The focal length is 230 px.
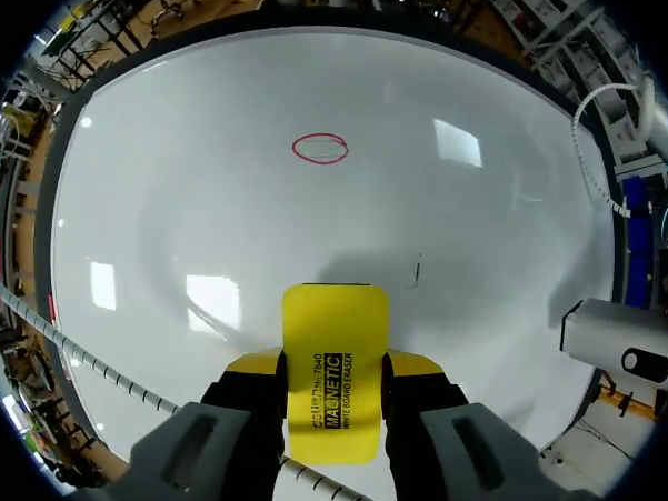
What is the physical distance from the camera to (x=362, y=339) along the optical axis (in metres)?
0.094

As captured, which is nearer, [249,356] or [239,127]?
[249,356]

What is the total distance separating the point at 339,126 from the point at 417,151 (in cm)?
6.1

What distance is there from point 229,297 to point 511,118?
12.34 inches

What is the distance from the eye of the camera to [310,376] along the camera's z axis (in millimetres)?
90

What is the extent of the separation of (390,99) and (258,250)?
0.156 m

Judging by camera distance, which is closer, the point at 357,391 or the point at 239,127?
the point at 357,391

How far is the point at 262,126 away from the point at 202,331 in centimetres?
16.0

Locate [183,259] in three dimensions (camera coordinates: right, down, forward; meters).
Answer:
(-0.111, 0.007, 0.148)

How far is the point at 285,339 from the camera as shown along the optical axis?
0.094 meters

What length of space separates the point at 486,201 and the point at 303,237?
0.485ft

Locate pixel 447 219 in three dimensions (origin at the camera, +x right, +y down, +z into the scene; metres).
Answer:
(0.084, -0.023, 0.158)

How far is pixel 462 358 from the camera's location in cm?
15.6

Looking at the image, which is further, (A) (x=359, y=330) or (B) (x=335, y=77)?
(B) (x=335, y=77)

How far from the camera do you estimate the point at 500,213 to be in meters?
0.160

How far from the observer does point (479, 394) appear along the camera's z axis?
0.515ft

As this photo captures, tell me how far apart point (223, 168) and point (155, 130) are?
9.9 cm

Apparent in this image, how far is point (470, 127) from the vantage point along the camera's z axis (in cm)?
16.1

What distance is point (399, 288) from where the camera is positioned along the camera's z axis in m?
0.155

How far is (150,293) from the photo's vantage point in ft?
0.478

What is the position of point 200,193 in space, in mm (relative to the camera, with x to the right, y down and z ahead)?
(-99, -42, 150)
